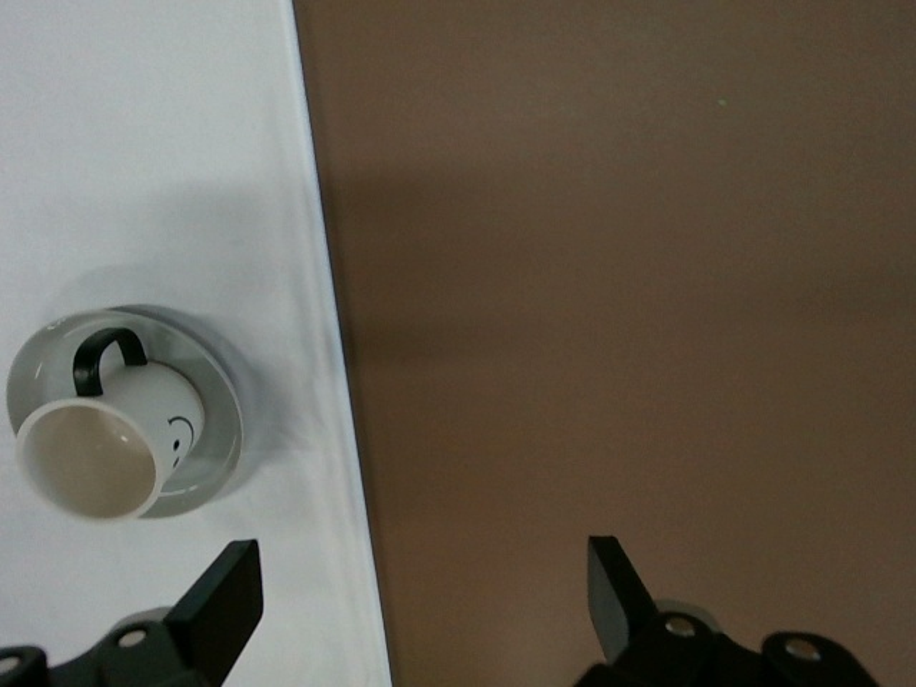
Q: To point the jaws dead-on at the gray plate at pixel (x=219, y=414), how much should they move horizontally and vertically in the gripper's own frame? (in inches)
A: In the gripper frame, pointing the fingers straight at the gray plate at pixel (x=219, y=414) calls for a shift of 7.3 inches to the left and 1.2 inches down.
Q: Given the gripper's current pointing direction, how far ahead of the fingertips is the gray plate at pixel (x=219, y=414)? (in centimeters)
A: About 28.8 centimeters, forward only.
